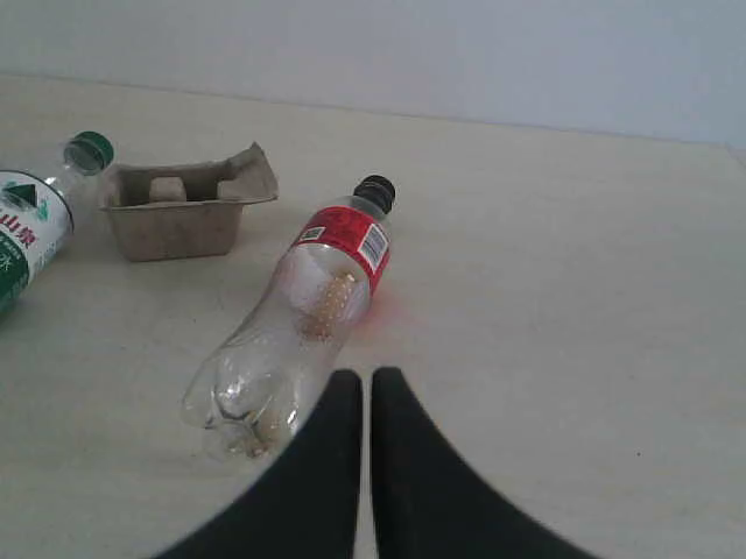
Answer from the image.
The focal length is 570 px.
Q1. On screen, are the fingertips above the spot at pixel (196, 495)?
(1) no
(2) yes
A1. 2

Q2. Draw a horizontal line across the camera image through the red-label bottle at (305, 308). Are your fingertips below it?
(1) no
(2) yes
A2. 2

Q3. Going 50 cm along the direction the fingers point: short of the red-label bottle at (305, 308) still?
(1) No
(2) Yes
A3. 1

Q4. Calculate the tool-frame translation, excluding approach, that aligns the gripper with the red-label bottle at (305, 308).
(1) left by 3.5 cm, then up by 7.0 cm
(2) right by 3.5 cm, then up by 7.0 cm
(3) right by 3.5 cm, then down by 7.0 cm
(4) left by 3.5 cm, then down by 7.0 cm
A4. 4

